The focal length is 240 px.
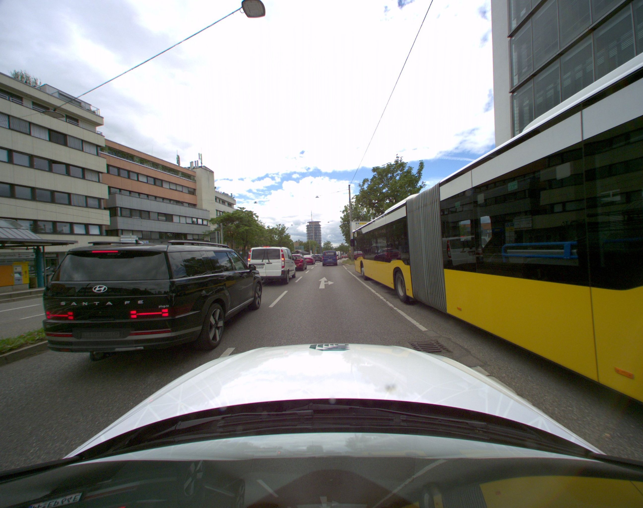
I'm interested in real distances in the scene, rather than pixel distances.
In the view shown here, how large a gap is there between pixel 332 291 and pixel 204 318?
6.53m

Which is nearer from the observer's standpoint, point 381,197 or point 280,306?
point 280,306

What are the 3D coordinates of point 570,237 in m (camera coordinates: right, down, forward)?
(4.34, -0.26, 4.27)

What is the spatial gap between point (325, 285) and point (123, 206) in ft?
155

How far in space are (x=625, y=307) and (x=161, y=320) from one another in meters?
4.53

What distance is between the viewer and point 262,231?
55963 millimetres

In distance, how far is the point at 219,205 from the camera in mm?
70295

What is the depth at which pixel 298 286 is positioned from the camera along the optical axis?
11454 millimetres

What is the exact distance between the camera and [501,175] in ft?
10.0

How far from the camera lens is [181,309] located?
3.15 m

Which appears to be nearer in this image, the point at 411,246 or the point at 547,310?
the point at 547,310

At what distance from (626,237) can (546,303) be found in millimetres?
846

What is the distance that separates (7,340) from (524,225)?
36.8 ft

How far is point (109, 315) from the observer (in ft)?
8.92

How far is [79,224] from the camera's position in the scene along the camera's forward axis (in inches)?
1287

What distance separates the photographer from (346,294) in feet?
29.3

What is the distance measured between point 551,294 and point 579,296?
0.27m

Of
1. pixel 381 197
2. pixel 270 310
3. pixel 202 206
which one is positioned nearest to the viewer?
pixel 270 310

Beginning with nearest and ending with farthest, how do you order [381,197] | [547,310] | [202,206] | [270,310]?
[547,310] < [270,310] < [381,197] < [202,206]

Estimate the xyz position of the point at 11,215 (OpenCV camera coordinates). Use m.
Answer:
(-34.88, -4.06, 26.69)

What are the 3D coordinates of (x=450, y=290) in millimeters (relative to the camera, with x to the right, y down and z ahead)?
(2300, 700, 4448)

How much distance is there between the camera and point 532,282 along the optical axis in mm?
2705

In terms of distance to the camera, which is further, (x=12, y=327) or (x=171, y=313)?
(x=12, y=327)
